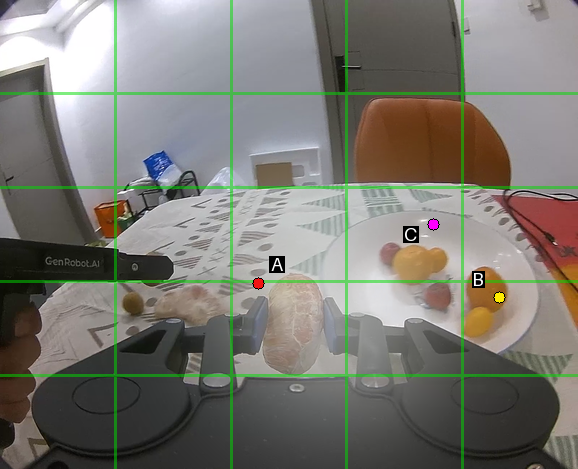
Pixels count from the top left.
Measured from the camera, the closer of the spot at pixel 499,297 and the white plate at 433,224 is the spot at pixel 499,297.
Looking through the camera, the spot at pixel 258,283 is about 0.28 m away.
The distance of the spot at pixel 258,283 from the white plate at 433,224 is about 0.21 m.
